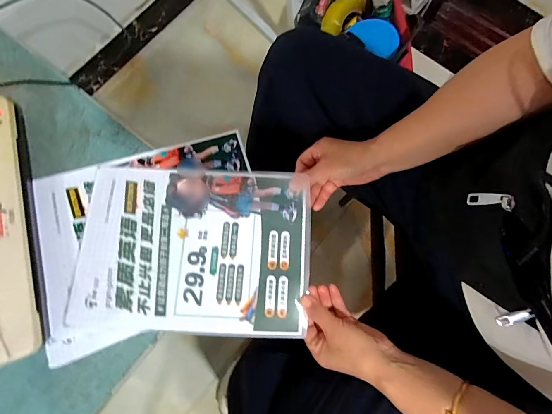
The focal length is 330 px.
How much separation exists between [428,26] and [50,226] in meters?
1.12

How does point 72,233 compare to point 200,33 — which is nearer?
point 72,233

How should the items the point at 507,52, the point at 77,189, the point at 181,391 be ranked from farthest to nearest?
the point at 181,391 → the point at 77,189 → the point at 507,52

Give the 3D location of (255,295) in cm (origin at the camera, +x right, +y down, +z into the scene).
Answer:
(-2.7, 11.4, 42.8)

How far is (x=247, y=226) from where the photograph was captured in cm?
44.8

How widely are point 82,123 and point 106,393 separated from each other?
0.37m

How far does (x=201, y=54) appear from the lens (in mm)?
1055

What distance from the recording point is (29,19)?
0.82 metres

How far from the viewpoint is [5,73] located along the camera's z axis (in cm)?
50.8

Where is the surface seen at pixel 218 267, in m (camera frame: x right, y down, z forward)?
(-0.076, 0.079, 0.436)

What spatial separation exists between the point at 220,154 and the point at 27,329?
30.9 centimetres

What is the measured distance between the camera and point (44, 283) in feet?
1.38

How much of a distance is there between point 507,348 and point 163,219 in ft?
1.39

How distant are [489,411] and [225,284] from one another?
0.999 ft

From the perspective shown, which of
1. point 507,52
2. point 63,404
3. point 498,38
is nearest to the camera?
point 507,52

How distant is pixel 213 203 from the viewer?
0.45 meters

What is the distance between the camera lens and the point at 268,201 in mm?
455

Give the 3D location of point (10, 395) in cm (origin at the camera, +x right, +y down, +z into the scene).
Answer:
(-31.4, 22.2, 40.4)

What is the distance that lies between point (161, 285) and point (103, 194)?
153mm

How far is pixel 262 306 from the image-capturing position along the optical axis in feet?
1.39

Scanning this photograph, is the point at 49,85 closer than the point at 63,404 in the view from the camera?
No

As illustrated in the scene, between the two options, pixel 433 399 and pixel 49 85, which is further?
pixel 49 85

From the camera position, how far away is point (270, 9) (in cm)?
110.7
